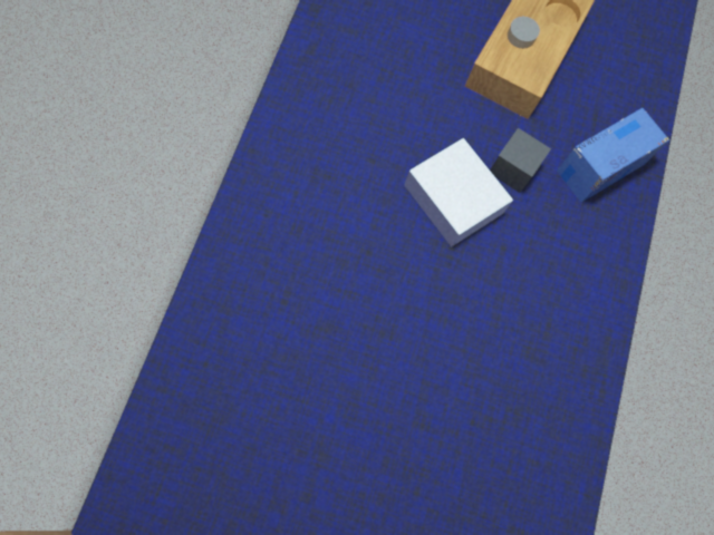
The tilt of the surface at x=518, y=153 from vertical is 90 degrees.
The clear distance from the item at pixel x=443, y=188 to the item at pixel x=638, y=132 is 10 centimeters.
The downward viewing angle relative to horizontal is 70 degrees.
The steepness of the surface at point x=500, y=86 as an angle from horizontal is 90 degrees.
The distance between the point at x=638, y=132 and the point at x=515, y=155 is 15 centimeters.
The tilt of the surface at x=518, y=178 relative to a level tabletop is 90 degrees.
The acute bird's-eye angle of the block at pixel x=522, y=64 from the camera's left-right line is 61 degrees.
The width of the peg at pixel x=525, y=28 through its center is 4 centimeters.
